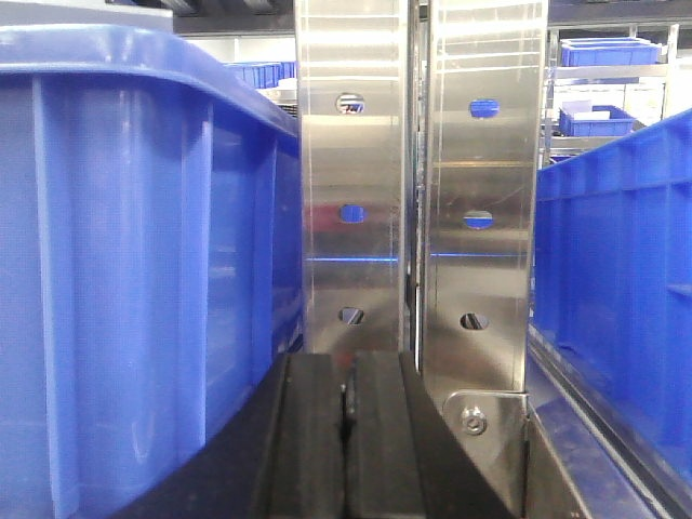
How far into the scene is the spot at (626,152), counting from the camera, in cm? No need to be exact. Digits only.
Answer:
29
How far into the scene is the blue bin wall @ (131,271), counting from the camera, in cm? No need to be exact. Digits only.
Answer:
19
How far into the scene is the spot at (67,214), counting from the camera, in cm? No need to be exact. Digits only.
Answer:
17
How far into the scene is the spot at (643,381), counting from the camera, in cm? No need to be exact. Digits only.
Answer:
27
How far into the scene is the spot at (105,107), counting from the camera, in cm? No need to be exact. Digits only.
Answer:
17
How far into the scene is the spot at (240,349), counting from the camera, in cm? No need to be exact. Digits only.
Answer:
28
